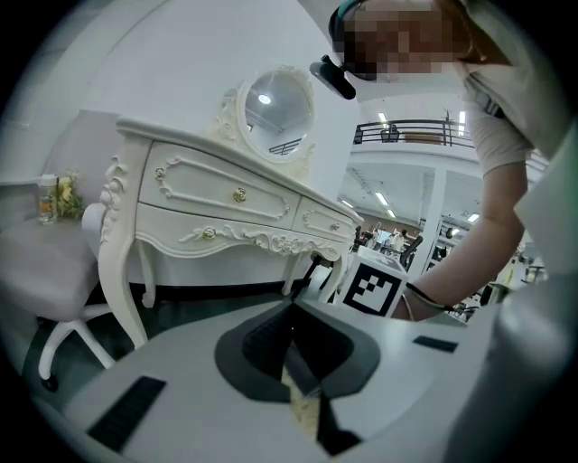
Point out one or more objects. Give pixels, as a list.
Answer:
- white chair [51, 270]
- round mirror [276, 108]

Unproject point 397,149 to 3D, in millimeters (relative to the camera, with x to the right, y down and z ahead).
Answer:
(2045, -1507, 1876)

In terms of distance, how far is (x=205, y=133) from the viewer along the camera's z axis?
1.557 feet

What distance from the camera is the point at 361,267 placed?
13.9 centimetres

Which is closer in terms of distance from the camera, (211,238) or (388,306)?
(388,306)

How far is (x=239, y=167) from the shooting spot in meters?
0.27

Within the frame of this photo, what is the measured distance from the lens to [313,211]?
0.47m

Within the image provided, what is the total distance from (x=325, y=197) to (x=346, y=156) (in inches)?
37.28

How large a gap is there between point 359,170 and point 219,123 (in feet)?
11.44

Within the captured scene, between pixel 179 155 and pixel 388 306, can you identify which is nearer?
pixel 388 306

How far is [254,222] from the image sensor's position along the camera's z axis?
352 mm

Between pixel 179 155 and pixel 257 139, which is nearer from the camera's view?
pixel 179 155

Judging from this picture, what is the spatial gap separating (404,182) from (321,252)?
3432 millimetres

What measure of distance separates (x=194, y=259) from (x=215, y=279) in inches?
7.44

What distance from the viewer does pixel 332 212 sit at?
520 millimetres

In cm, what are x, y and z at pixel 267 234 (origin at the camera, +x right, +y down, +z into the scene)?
(-5.5, 1.0, 38.5)

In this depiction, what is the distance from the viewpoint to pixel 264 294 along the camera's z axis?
1.01 m

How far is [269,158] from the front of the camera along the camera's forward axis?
684 mm
